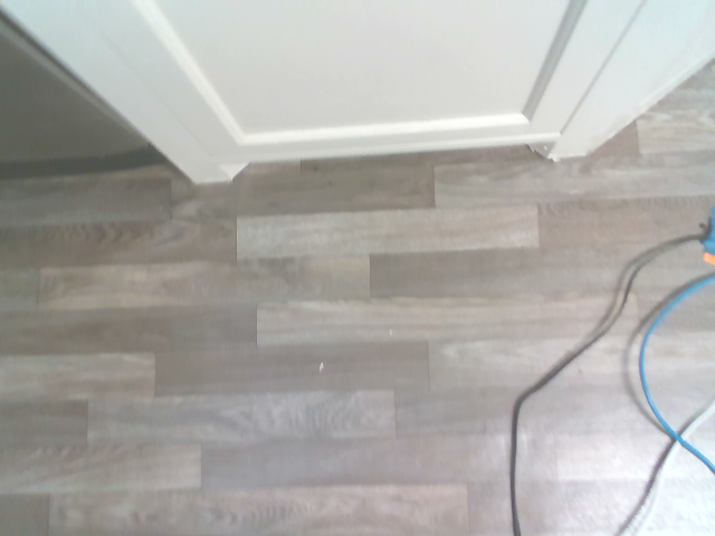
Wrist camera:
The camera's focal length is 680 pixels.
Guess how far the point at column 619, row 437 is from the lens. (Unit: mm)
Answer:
~923 millimetres
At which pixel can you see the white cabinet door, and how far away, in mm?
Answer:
column 369, row 68, 738 millimetres
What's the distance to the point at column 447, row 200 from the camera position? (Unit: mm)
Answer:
~979 millimetres
